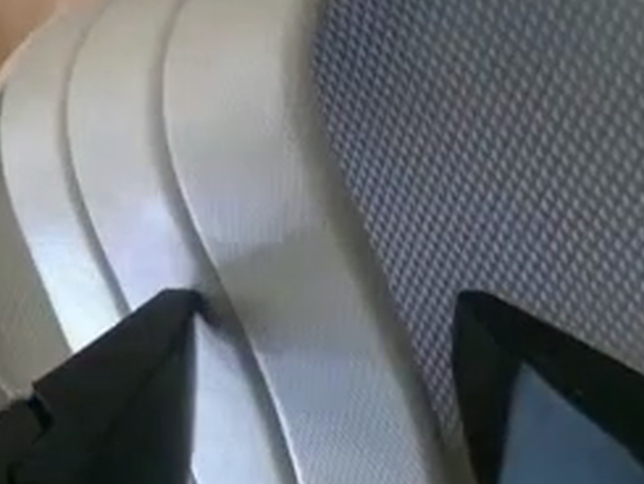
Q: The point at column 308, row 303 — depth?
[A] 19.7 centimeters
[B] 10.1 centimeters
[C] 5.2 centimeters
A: [B] 10.1 centimeters
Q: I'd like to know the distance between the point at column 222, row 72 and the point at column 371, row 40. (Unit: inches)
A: 0.7 inches
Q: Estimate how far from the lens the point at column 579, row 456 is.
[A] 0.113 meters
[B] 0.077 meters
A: [B] 0.077 meters
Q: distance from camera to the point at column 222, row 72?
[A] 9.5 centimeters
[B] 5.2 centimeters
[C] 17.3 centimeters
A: [A] 9.5 centimeters
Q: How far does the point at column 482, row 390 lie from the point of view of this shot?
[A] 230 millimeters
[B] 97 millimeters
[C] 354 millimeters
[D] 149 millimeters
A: [B] 97 millimeters
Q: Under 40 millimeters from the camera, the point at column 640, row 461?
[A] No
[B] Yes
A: [A] No
